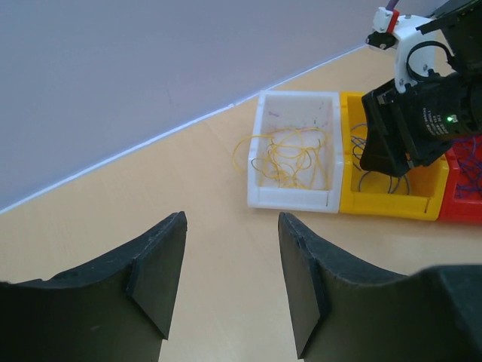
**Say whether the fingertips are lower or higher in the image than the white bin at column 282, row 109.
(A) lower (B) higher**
A

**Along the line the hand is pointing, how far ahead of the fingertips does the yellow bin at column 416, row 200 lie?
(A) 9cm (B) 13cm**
B

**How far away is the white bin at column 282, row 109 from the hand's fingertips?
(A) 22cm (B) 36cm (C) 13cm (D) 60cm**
B

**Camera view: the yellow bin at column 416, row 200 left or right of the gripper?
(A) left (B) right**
B

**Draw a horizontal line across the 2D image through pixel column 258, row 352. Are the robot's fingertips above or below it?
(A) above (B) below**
A

